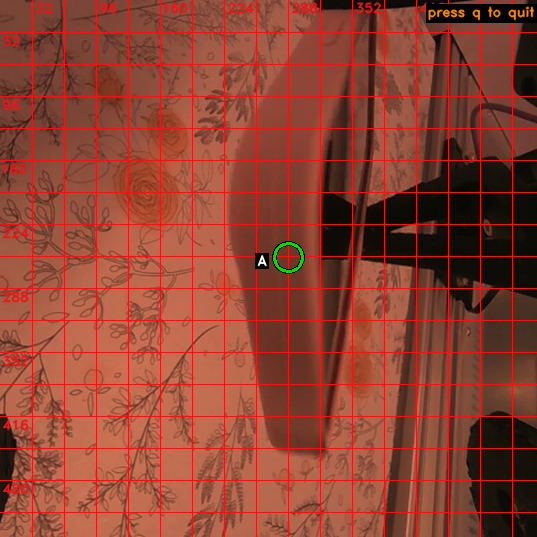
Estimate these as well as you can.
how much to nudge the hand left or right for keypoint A Right: 0.7cm
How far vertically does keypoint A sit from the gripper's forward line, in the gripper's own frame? Up: 4.3cm
